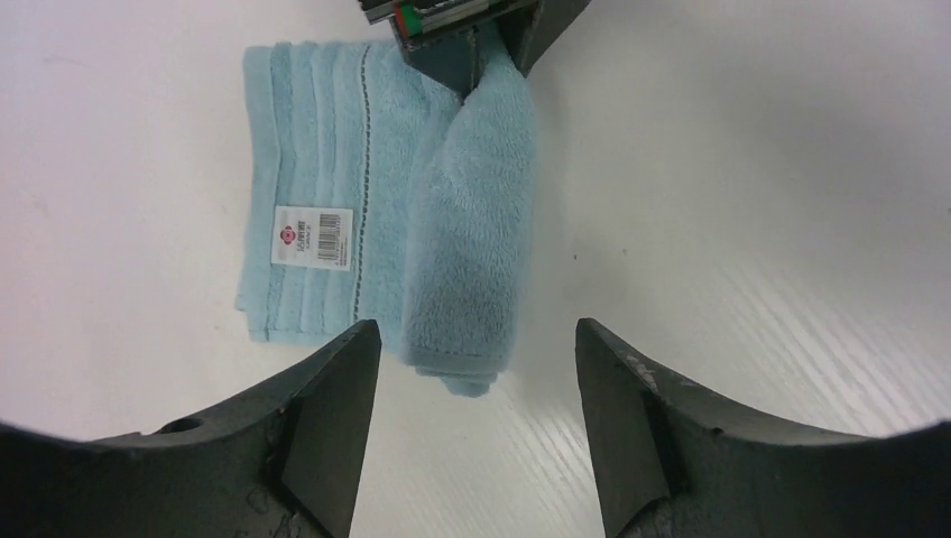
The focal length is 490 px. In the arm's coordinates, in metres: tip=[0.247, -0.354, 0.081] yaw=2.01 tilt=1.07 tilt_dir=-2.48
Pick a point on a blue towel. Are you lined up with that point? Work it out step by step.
Blue towel: pixel (371, 142)
Where the gripper would land if it went straight down: (517, 332)
Offset right in the picture ≈ -0.077 m
Offset up in the picture ≈ 0.093 m
Picture right, in the arm's axes = (cos(yaw), sin(yaw)) = (cos(2.01), sin(2.01)) = (-0.425, 0.905)
Picture up, in the arm's axes = (-sin(yaw), cos(yaw)) = (-0.905, -0.425)
Move = offset right × picture right + offset up × picture up = -0.077 × (-0.425, 0.905) + 0.093 × (-0.905, -0.425) = (-0.051, -0.109) m
Goal = tip + move = (0.247, -0.354) + (-0.051, -0.109) = (0.196, -0.463) m
Length of the move = √((-0.051)² + (-0.109)²) = 0.120 m
Lined up (within 0.02 m)? 0.120 ≥ 0.02, so no
